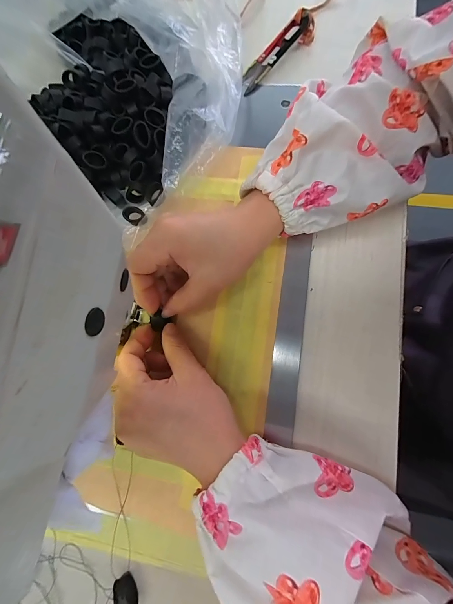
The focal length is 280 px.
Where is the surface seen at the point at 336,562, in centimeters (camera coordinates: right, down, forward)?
(5.4, 12.8, 13.6)

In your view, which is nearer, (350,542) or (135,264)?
(350,542)

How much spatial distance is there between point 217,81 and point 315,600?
0.37 metres

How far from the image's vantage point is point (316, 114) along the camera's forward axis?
0.599 ft

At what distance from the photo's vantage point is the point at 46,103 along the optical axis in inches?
11.37

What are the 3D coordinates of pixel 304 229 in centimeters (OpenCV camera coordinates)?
(6.1, -5.6, 21.6)

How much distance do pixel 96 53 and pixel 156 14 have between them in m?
0.07

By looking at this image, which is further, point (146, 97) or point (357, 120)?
point (146, 97)

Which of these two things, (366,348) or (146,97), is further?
(146,97)

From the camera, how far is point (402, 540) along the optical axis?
18.2 cm

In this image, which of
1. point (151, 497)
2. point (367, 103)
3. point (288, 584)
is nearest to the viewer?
point (288, 584)

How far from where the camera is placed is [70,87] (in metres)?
0.28

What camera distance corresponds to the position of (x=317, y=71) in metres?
0.29

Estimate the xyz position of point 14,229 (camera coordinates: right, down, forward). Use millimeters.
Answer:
(-51, -17, 69)

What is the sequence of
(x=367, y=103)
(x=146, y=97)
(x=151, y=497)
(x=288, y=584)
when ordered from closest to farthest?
1. (x=288, y=584)
2. (x=367, y=103)
3. (x=151, y=497)
4. (x=146, y=97)

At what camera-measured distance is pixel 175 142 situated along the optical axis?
261 mm

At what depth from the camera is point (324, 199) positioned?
0.647ft

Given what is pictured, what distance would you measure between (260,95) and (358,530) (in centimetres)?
36.5

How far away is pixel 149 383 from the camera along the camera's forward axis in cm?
18.3

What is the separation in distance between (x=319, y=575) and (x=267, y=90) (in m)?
0.38

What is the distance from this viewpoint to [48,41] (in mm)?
267

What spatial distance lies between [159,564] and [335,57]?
0.49 m

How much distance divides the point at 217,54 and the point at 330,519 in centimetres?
37.3
